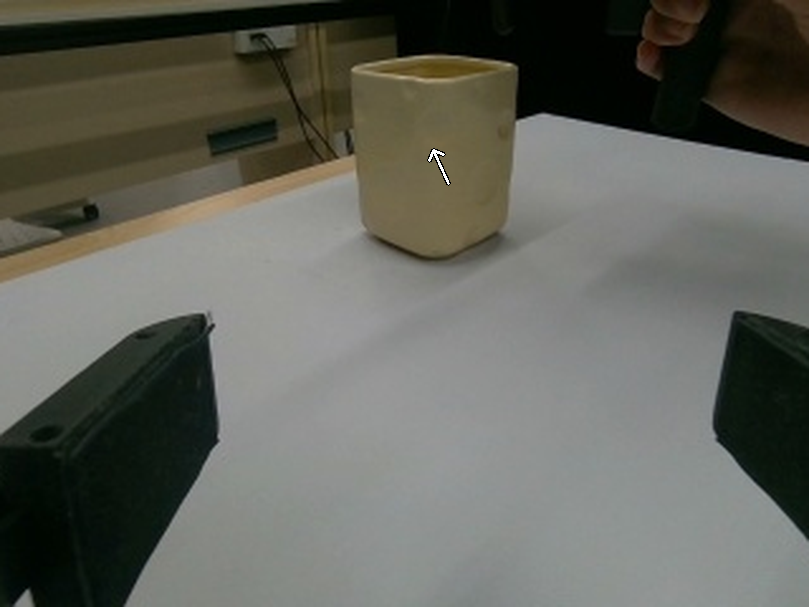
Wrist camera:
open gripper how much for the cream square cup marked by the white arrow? My estimate is 98 millimetres.
